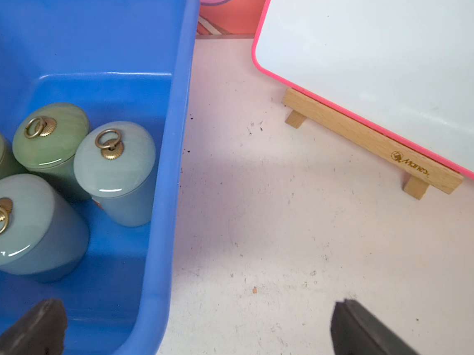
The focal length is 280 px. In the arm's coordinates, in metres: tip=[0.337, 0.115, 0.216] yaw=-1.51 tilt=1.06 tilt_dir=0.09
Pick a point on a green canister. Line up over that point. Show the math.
Green canister: at (49, 135)
Going straight down, the gripper lands at: (216, 344)
Error right in the picture ≈ -0.165 m
Error up in the picture ≈ 0.163 m
Picture right, in the arm's axes = (cos(yaw), sin(yaw)) = (cos(-1.51), sin(-1.51)) = (0.061, -0.998)
Picture up, in the arm's axes = (-sin(yaw), cos(yaw)) = (0.998, 0.061)
Move = error right * picture right + error up * picture up = -0.165 * (0.061, -0.998) + 0.163 * (0.998, 0.061) = (0.153, 0.175) m
Target = tip + move = (0.337, 0.115) + (0.153, 0.175) = (0.490, 0.290) m
Length of the move = sqrt(0.153^2 + 0.175^2) = 0.232 m
Already lined up (within 0.02 m)? 0.232 >= 0.02, so no
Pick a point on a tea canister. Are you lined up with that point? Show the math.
Tea canister: at (24, 231)
Going straight down, the gripper lands at: (216, 344)
Error right in the picture ≈ -0.161 m
Error up in the picture ≈ 0.071 m
Picture right, in the arm's axes = (cos(yaw), sin(yaw)) = (cos(-1.51), sin(-1.51)) = (0.061, -0.998)
Picture up, in the arm's axes = (-sin(yaw), cos(yaw)) = (0.998, 0.061)
Move = error right * picture right + error up * picture up = -0.161 * (0.061, -0.998) + 0.071 * (0.998, 0.061) = (0.061, 0.165) m
Target = tip + move = (0.337, 0.115) + (0.061, 0.165) = (0.398, 0.280) m
Length of the move = sqrt(0.061^2 + 0.165^2) = 0.176 m
Lined up (within 0.02 m)? 0.176 >= 0.02, so no
